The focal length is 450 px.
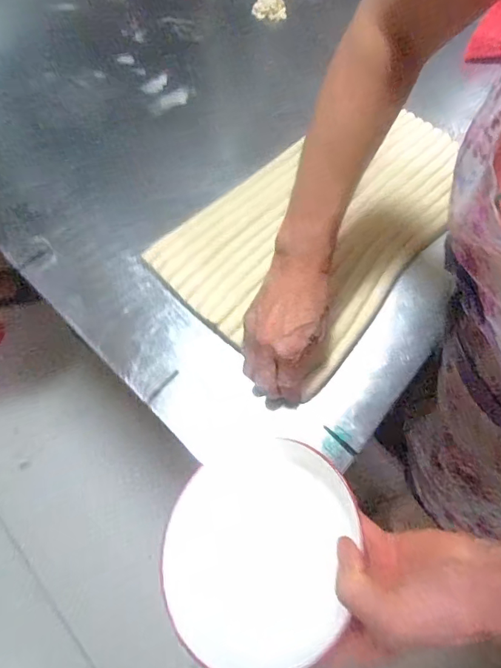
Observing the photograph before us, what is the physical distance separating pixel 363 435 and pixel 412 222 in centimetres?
26.0

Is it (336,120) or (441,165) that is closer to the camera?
(336,120)

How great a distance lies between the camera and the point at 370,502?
3.052 ft

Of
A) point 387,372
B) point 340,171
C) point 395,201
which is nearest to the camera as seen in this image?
point 340,171

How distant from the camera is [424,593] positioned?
0.29 m

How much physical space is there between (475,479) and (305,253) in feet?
0.93

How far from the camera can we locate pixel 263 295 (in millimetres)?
409

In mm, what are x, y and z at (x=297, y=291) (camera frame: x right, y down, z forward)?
(43, -40, 397)

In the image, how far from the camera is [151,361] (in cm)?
50.7

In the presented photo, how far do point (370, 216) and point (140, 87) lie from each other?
0.43 meters

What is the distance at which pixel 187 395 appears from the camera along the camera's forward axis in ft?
1.59

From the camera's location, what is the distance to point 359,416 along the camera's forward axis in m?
0.46

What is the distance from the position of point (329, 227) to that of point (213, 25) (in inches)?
24.49

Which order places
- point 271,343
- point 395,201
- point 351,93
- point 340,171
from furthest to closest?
1. point 395,201
2. point 271,343
3. point 340,171
4. point 351,93

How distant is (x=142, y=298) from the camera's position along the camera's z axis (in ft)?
1.75

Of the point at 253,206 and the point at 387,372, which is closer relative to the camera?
the point at 387,372

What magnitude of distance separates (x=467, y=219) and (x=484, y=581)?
0.728 ft

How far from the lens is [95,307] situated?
0.53 m

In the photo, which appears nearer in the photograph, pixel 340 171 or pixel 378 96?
pixel 378 96

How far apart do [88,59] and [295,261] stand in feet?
1.89

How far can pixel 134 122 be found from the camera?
663mm

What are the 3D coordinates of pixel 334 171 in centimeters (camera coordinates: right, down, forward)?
(7.0, -13.6, 35.2)

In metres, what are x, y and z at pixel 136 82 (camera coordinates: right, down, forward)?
(-0.183, -0.408, 0.694)
